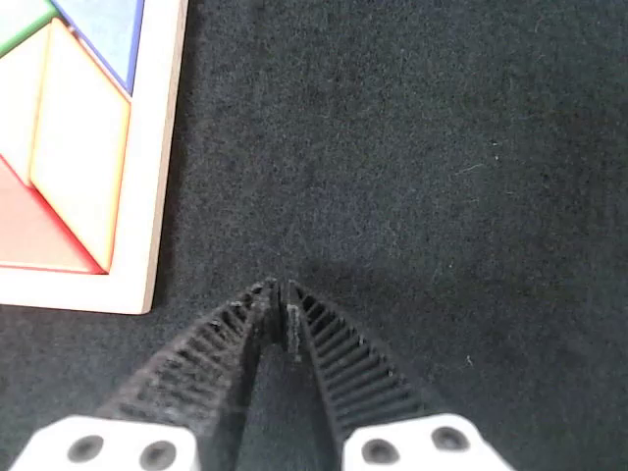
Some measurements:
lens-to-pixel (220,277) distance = 13.5 cm.
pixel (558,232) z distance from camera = 14.1 cm.
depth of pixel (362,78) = 14.1 cm.
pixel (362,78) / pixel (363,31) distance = 1.5 cm.
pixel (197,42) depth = 14.0 cm.
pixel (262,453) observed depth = 13.3 cm.
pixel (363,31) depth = 14.2 cm.
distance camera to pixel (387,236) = 13.9 cm.
